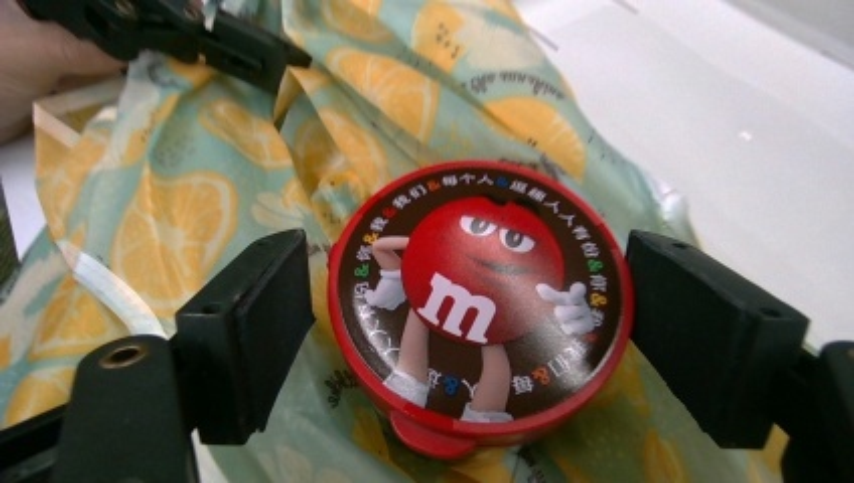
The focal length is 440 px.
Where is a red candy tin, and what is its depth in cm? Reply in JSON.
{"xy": [482, 284], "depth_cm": 8.2}
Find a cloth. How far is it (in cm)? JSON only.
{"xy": [208, 166], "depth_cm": 14.0}
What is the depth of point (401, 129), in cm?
14.1
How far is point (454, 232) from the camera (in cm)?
8.7
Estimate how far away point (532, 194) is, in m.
0.091
